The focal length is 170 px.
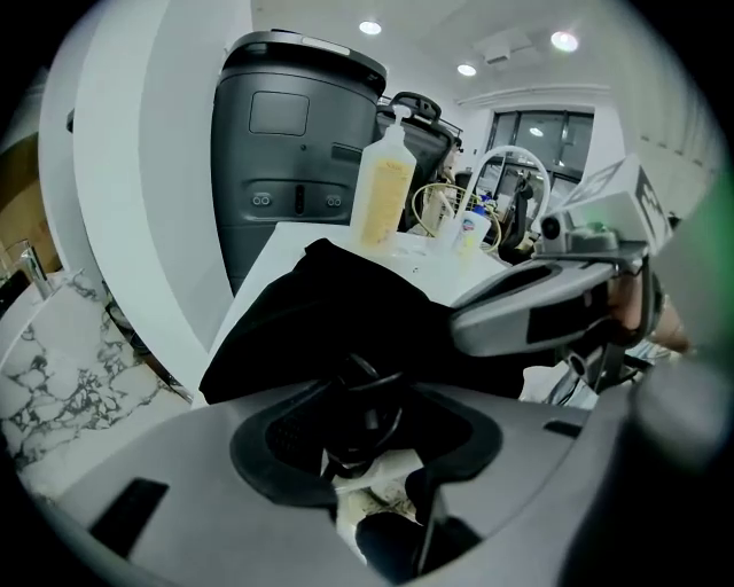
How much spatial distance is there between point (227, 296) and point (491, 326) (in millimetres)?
652

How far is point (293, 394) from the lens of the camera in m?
0.066

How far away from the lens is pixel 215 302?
15.47 inches

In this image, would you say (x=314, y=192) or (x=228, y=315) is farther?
(x=314, y=192)

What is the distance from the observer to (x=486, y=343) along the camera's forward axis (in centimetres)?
9.7

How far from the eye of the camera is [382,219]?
0.347m

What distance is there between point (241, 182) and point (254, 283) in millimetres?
412

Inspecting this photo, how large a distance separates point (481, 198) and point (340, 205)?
44.9cm

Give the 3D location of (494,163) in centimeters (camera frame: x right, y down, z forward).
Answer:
(403.8, -410.2, 391.5)

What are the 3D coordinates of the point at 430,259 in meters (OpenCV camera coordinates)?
(0.182, -0.096, 0.466)

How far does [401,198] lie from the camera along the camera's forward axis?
12.96 inches

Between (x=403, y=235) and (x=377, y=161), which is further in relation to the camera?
(x=403, y=235)

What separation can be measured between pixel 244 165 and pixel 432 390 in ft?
2.025

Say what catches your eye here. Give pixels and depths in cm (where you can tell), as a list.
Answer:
- dark grey machine [298,148]: 39.3 cm
- hair dryer [361,401]

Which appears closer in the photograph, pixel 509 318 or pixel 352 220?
pixel 509 318

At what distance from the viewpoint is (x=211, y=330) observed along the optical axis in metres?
0.367

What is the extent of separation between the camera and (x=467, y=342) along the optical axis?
0.329 ft

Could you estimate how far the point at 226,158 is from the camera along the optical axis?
0.326 metres
